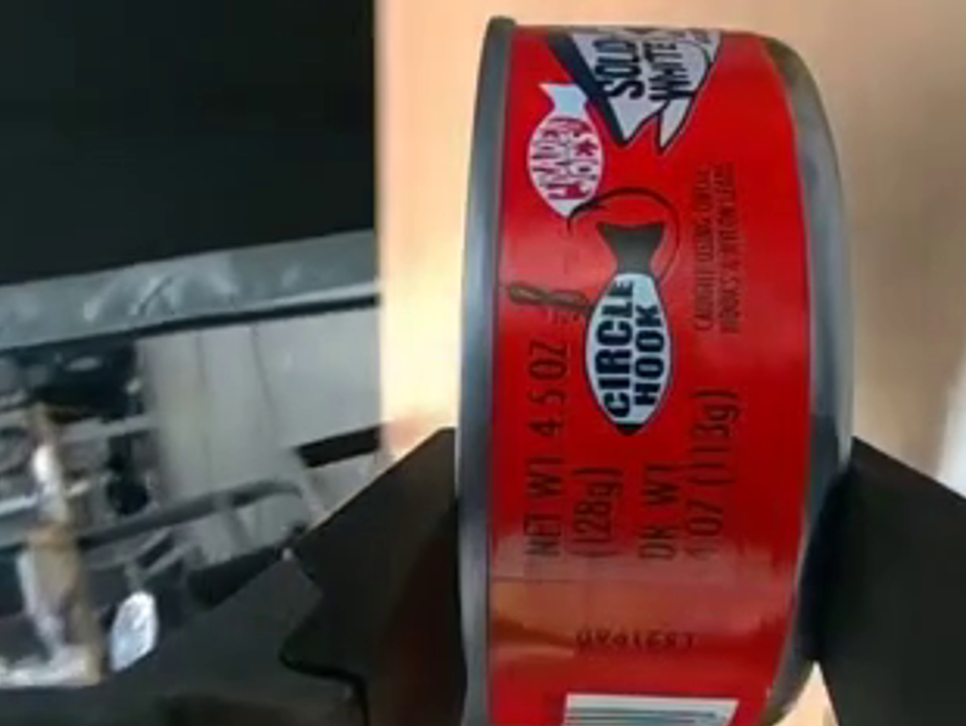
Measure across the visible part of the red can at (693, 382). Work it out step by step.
Physical span ≈ 3.4 cm
Opposite edges: (464, 374), (847, 389)
Span in the image = √((847 − 464)² + (389 − 374)²) = 383 px
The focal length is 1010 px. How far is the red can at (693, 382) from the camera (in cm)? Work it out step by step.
Depth = focal length × physical span / span in the image = 1010 × 3.4 / 383 = 9.0 cm
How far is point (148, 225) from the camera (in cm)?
113.9
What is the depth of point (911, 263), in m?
0.15
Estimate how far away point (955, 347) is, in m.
0.15
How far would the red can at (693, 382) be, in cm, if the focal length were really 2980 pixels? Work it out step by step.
Depth = focal length × physical span / span in the image = 2980 × 3.4 / 383 = 26.5 cm
